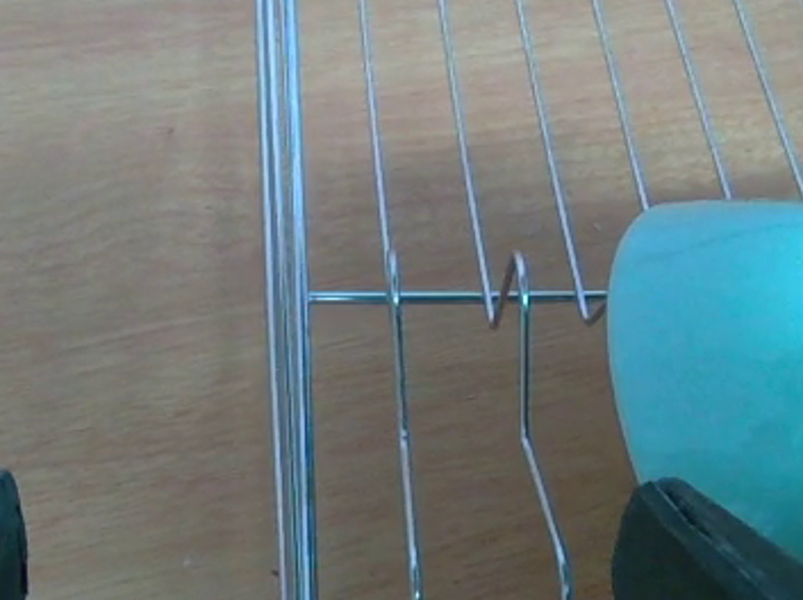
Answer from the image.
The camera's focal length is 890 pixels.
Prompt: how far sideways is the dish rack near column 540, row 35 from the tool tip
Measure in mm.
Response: About 85 millimeters to the right, I think.

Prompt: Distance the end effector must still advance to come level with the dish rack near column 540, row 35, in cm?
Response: Approximately 27.8 centimeters.

